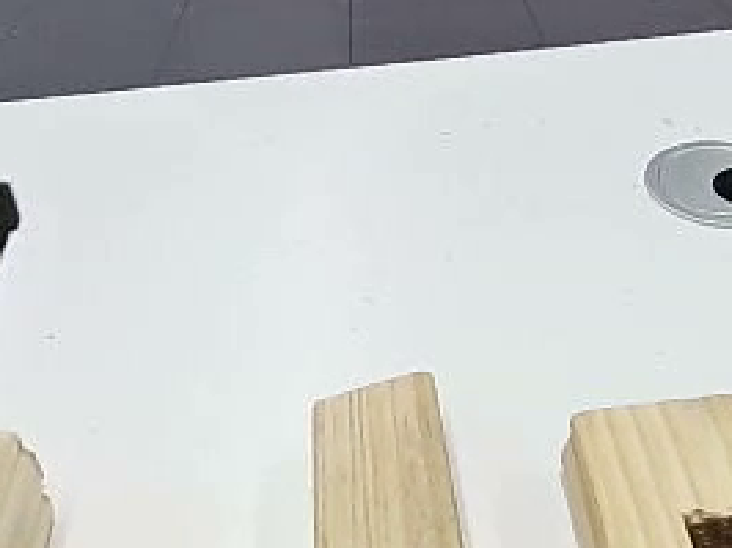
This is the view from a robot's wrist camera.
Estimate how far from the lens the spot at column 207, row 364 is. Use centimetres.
That's 29.9 cm.
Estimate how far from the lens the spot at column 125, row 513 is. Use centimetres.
That's 25.6 cm.
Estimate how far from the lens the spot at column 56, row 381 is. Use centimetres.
That's 30.4 cm.
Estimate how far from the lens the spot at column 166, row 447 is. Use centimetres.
That's 27.3 cm.
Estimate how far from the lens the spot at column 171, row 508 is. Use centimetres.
That's 25.4 cm.
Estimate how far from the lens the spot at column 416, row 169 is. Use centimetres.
That's 37.9 cm.
